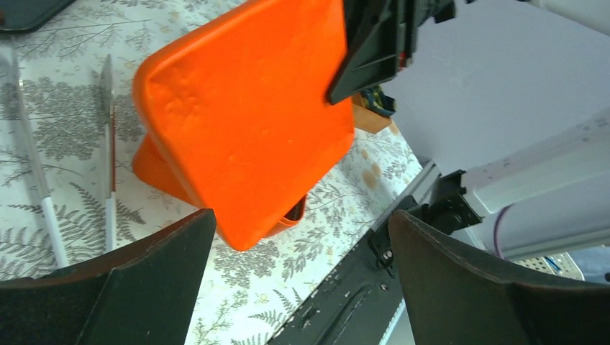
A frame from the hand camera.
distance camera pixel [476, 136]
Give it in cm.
Its depth is about 73.6 centimeters.
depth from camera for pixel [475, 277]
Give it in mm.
The camera is 75 millimeters from pixel [475, 277].
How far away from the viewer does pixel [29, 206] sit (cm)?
24.9 centimeters from the camera.
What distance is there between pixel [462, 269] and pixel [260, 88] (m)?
Close to 0.187 meters.
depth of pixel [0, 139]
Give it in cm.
Roughly 25.5 centimeters from the viewpoint.
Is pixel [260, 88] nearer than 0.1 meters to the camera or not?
no
